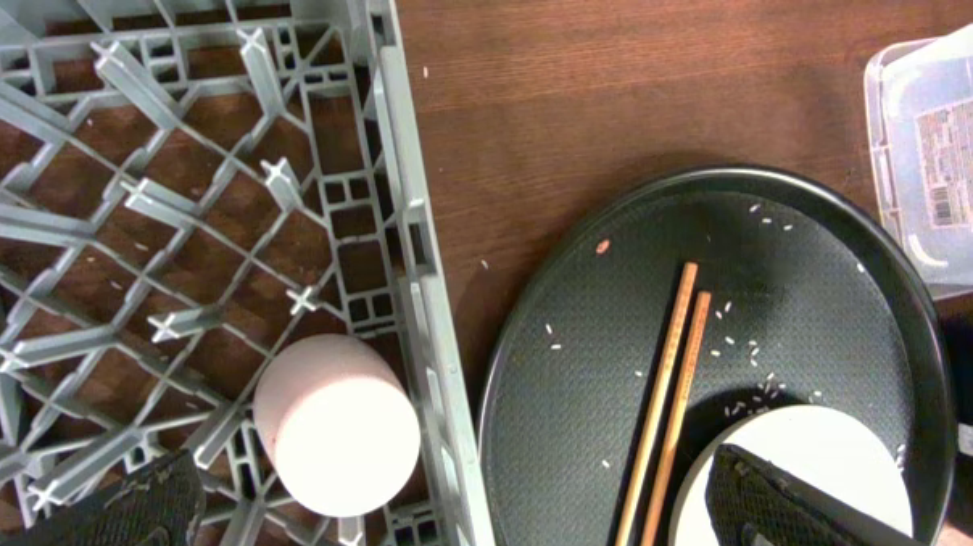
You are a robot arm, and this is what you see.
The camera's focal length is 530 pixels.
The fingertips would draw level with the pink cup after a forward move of 9.1 centimetres.
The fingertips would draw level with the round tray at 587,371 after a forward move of 20.8 centimetres.
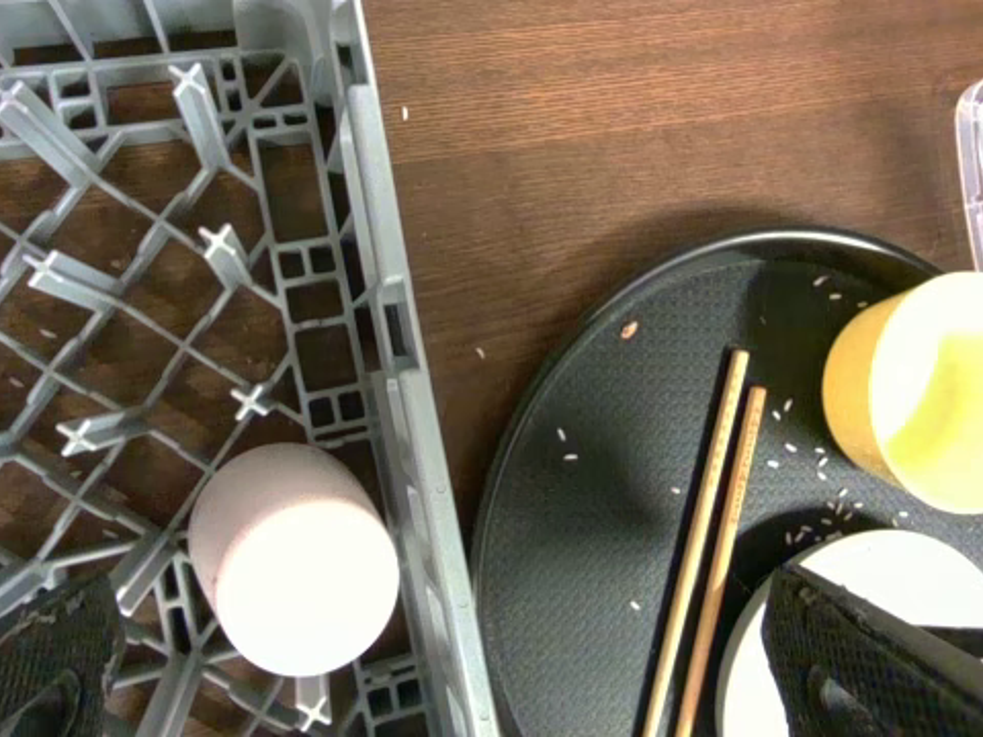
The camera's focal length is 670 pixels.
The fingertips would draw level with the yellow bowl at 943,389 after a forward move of 25.1 centimetres.
